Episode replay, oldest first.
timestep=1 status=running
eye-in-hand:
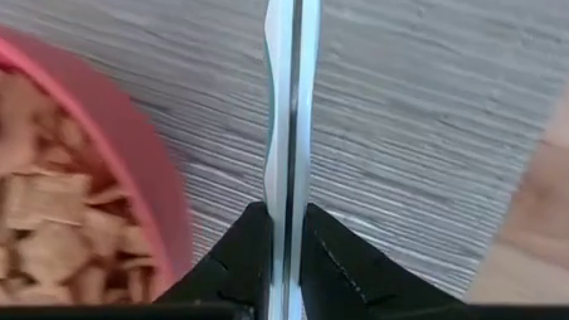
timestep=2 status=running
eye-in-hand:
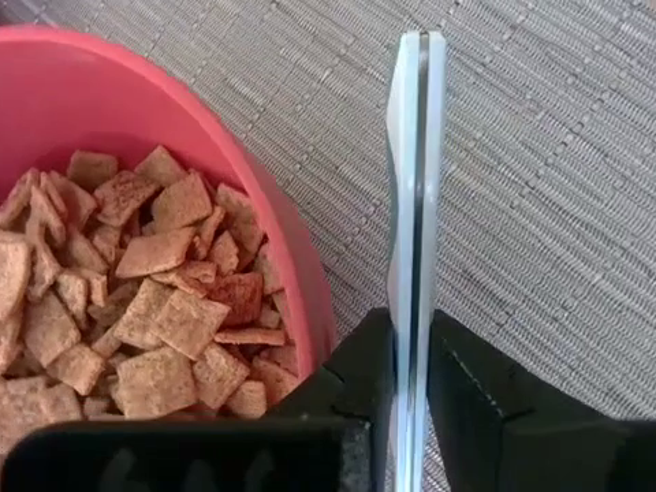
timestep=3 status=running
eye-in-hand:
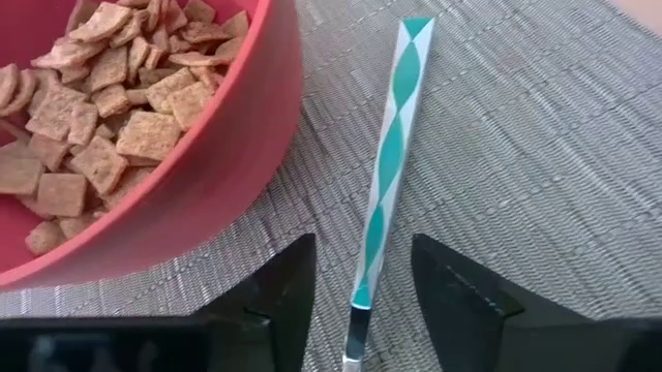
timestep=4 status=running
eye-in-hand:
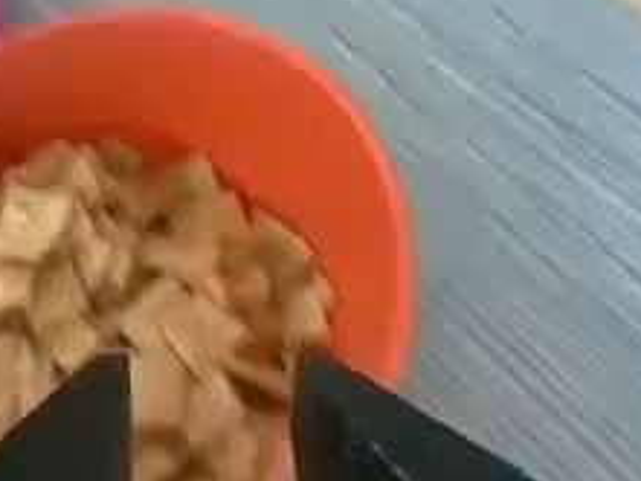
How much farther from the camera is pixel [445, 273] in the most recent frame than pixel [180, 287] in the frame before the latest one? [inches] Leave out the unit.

4.8

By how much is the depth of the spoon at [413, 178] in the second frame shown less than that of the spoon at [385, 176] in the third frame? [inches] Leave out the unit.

1.3

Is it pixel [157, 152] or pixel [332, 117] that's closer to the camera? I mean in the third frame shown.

pixel [157, 152]

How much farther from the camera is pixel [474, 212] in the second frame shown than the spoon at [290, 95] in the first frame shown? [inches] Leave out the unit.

1.6

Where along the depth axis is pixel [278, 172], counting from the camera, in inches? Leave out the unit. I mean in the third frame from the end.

6.1

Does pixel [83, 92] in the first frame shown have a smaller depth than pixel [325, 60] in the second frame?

Yes

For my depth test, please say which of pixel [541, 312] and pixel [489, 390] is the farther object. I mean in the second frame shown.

pixel [541, 312]

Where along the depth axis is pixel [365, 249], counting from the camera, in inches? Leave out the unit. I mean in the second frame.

5.7

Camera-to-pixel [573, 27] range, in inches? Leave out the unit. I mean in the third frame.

5.0

